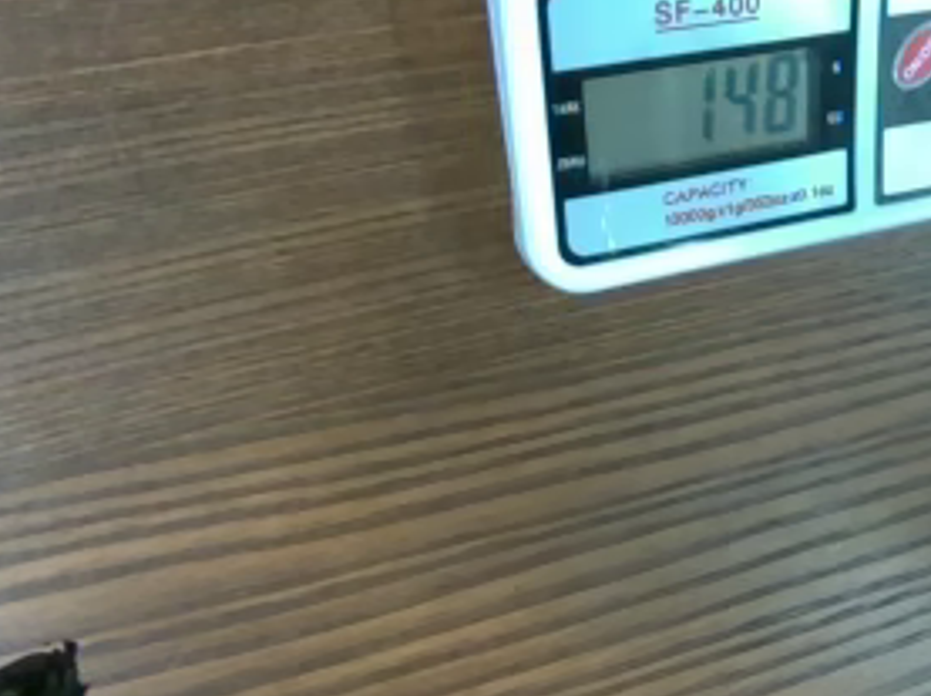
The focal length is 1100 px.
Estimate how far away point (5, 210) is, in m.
0.189
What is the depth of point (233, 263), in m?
0.206
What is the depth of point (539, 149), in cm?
20.4
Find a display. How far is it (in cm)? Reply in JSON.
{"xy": [677, 116], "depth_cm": 21.2}
